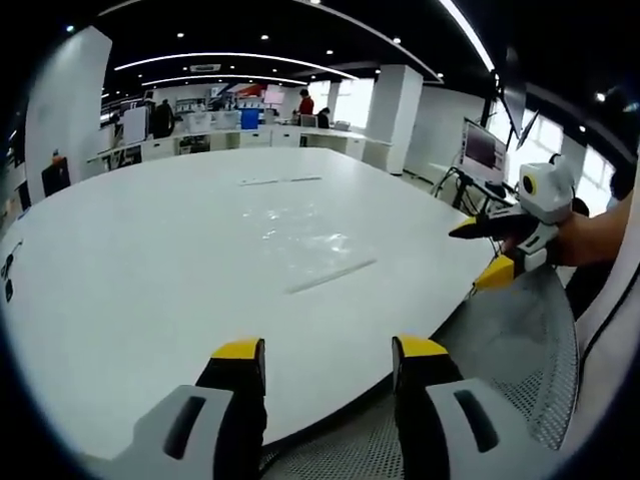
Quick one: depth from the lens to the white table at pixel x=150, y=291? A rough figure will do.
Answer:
0.22 meters.
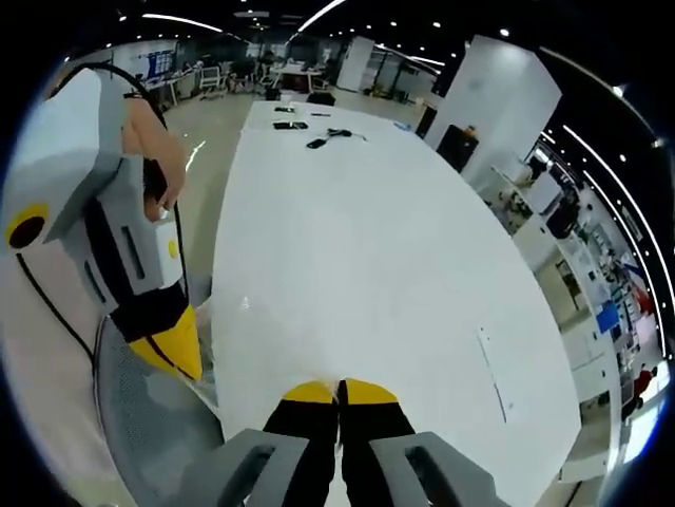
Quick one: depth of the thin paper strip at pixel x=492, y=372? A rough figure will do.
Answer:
0.41 meters.
